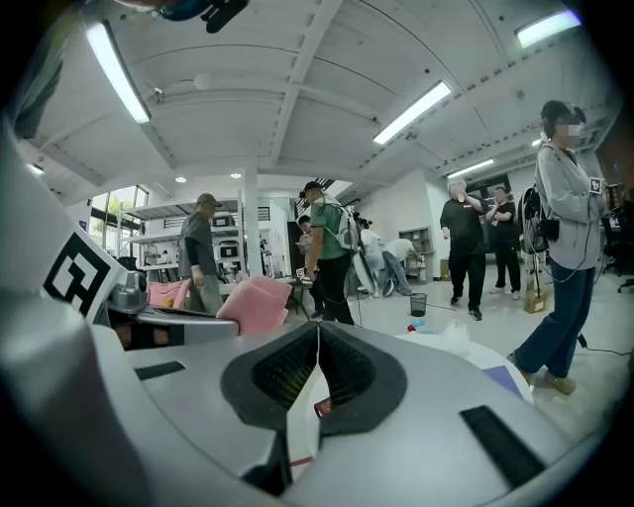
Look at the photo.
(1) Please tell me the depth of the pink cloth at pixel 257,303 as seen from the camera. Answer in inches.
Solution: About 6.6 inches.
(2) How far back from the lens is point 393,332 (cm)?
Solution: About 146.8 centimeters.
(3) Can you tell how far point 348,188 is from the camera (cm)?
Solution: About 414.5 centimeters.
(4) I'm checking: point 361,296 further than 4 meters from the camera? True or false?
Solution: False.
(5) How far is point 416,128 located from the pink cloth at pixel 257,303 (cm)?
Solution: About 326.8 centimeters.
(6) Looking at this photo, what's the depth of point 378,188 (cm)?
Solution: About 430.4 centimeters.
